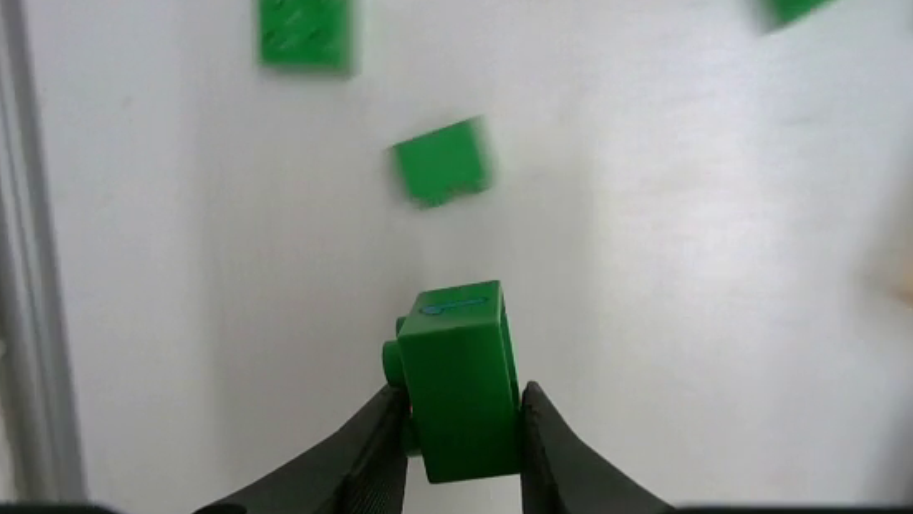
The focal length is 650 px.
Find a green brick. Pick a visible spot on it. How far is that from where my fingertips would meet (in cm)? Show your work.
Where the fingertips would meet: at (465, 395), depth ≈ 14.9 cm
Green brick: at (302, 5), depth ≈ 22.4 cm
Forward = object depth − fingertip depth = 22.4 − 14.9 = 7.5 cm
Right of the fingertips ≈ -6.0 cm
Down from the fingertips ≈ -12.7 cm
Distance = √(forward² + right² + down²) = √(7.5² + (-6.0)² + (-12.7)²) = 15.9 cm
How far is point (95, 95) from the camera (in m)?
0.251
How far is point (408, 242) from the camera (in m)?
0.256
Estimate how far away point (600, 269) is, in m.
0.255
